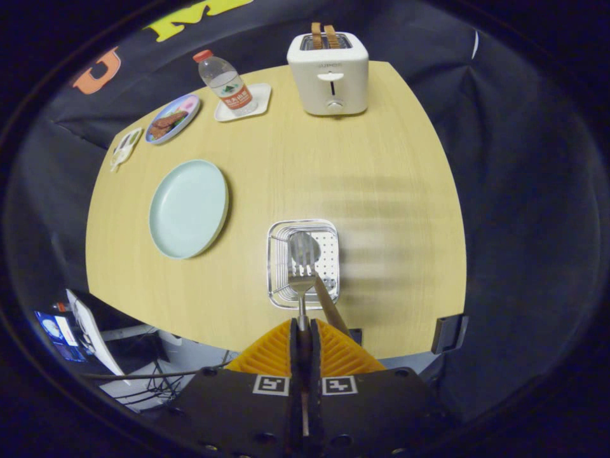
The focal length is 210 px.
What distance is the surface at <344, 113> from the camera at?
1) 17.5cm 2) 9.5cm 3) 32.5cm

3) 32.5cm

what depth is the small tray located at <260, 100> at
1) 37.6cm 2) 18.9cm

1) 37.6cm

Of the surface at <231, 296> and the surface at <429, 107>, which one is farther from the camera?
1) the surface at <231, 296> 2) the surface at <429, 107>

2) the surface at <429, 107>

